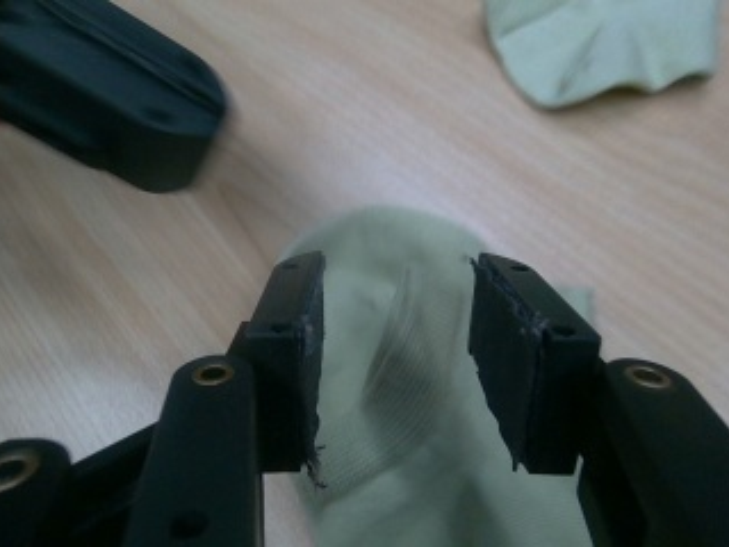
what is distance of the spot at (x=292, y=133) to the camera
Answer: Approximately 189 millimeters
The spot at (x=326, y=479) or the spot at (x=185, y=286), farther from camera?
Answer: The spot at (x=185, y=286)
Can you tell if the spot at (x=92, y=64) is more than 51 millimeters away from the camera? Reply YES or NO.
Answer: YES
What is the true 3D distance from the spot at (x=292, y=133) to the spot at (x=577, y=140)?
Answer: Approximately 106 millimeters
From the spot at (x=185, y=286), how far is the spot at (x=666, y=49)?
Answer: Approximately 195 millimeters
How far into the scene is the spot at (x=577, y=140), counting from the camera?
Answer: Approximately 183 millimeters
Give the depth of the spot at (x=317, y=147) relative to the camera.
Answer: Approximately 185 millimeters
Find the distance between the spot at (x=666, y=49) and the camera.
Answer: Approximately 188 millimeters
